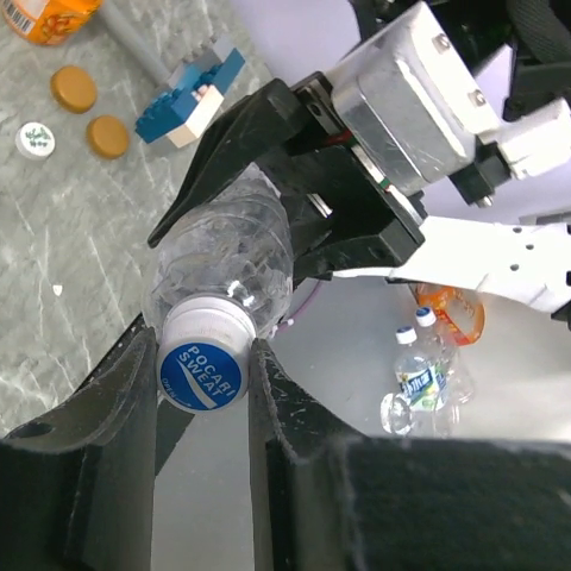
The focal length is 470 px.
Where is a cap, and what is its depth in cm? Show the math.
Position in the image: (33, 139)
Opposite edges: (22, 154), (47, 129)
Size in the image = √((47 - 22)² + (154 - 129)²) = 35 px
Physical size ≈ 3.1 cm
Distance = focal length · physical size / size in the image = 470 · 3.1 / 35 = 41.6 cm
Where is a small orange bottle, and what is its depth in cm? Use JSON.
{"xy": [46, 23], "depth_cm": 38.0}
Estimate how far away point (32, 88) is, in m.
0.40
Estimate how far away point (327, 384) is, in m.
0.64
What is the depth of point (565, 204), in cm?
65.2
